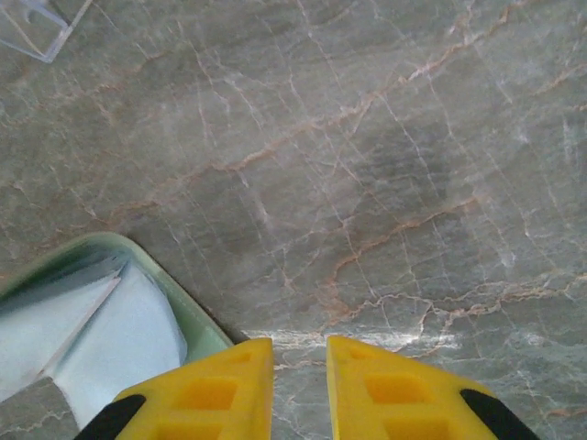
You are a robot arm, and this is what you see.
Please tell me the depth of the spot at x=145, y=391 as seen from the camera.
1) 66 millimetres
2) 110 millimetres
1
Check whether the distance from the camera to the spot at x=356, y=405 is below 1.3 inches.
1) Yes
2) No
2
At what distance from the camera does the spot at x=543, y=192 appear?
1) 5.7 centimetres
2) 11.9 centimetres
2
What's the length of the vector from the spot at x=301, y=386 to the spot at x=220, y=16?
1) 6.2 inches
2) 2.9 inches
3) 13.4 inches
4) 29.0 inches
1
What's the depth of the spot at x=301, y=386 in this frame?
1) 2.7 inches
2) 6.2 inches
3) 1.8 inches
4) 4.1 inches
2
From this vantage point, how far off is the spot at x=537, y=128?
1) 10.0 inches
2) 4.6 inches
2
